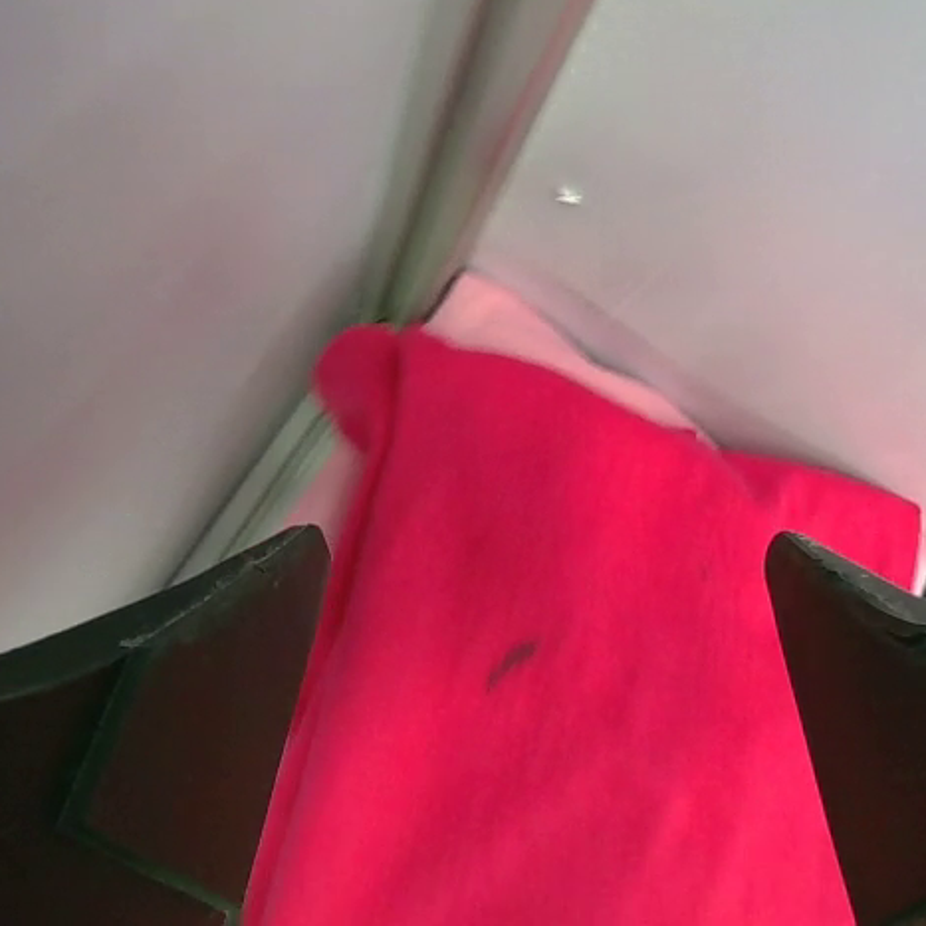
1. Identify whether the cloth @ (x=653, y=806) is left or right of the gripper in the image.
Right.
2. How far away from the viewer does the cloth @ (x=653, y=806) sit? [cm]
Approx. 24.9 centimetres.
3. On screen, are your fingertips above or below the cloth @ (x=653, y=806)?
Above.
